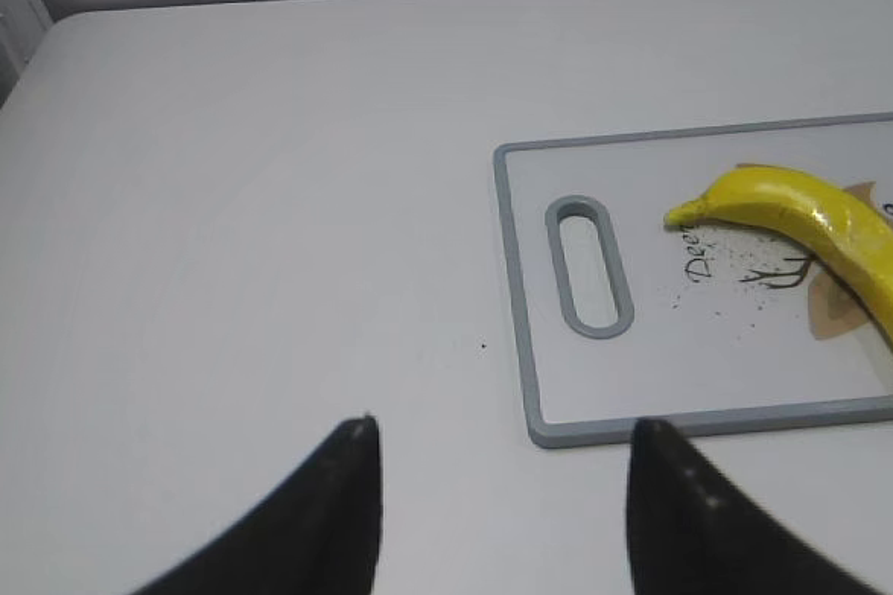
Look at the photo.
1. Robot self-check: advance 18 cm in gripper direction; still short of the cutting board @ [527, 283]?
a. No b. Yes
b
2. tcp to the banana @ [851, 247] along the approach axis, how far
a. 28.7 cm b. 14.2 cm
a
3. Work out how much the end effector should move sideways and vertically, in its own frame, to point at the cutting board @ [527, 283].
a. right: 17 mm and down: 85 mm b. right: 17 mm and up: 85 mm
a
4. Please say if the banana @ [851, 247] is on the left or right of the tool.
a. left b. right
b
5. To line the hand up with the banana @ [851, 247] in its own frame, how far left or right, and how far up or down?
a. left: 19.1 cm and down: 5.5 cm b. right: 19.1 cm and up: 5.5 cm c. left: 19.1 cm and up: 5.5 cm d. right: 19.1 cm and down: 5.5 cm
d
